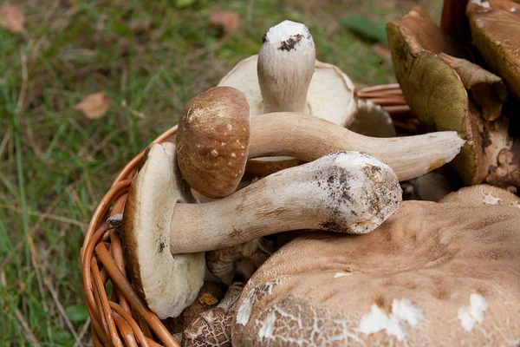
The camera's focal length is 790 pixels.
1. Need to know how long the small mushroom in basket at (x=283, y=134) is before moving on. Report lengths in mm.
158mm
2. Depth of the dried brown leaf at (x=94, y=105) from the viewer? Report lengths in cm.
71.2cm
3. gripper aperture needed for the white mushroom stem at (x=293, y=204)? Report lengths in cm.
3.3cm
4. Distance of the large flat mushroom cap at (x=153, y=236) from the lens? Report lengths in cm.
41.6cm
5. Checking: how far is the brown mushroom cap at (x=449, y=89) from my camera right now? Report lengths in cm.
45.2cm
